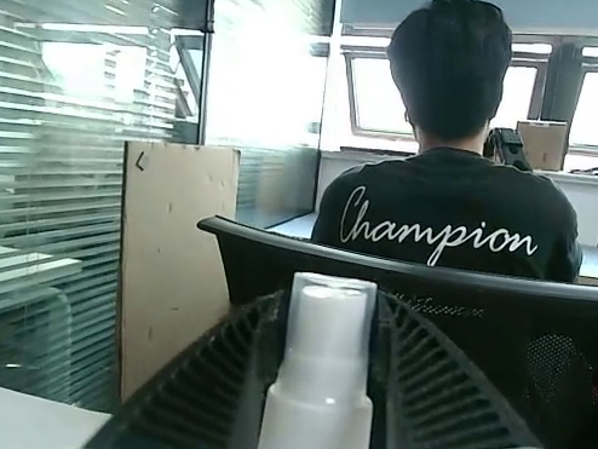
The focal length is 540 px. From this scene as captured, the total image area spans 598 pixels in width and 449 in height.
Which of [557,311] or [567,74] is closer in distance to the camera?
[557,311]

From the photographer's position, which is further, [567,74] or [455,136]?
[567,74]

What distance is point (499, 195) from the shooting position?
0.77 metres

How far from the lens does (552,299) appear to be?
49.6 centimetres

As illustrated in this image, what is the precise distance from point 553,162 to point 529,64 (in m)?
0.40

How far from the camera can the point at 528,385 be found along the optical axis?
1.752ft

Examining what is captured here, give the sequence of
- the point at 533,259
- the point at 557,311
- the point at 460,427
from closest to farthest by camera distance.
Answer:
the point at 460,427
the point at 557,311
the point at 533,259

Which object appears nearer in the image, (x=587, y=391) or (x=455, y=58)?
(x=587, y=391)

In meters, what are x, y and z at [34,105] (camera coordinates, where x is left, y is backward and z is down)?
(0.461, -1.000, -0.208)

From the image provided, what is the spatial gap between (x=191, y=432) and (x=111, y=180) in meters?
1.16

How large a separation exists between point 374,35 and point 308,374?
2.22m

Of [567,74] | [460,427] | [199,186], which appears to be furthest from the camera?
[567,74]

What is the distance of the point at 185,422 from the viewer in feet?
0.30

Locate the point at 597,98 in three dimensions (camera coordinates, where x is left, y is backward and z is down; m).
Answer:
(-1.155, -2.039, -0.488)

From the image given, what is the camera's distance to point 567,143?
196.9cm

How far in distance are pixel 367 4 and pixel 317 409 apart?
7.420 feet

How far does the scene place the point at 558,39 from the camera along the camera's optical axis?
2.01 meters

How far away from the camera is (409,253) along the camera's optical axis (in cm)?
77.7

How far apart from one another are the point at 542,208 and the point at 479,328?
0.31 meters

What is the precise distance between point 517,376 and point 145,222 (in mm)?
894

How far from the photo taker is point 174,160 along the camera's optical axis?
1288 millimetres

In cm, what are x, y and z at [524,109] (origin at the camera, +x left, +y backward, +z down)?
(-88.1, -207.4, -45.0)

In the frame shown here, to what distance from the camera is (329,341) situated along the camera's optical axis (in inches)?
4.99
